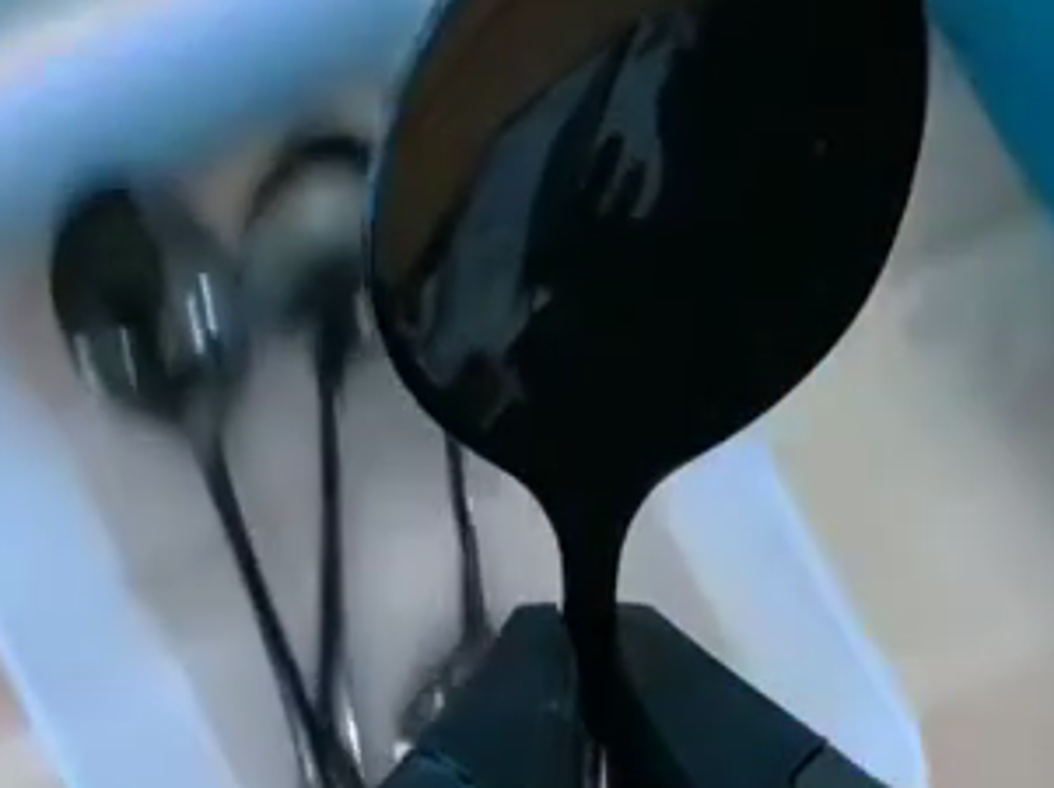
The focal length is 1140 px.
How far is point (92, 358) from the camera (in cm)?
23.2
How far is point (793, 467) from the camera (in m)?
0.248
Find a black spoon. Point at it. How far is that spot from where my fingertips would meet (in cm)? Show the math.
Where the fingertips would meet: pixel (585, 664), depth ≈ 11.0 cm
Black spoon: pixel (649, 162), depth ≈ 9.0 cm
Ahead = object depth − fingertip depth = 9.0 − 11.0 = -2.0 cm
Right of the fingertips ≈ 0.3 cm
Down from the fingertips ≈ -4.3 cm
Straight-line distance = √(ahead² + right² + down²) = √((-2.0)² + 0.3² + (-4.3)²) = 4.8 cm
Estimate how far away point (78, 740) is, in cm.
22.9
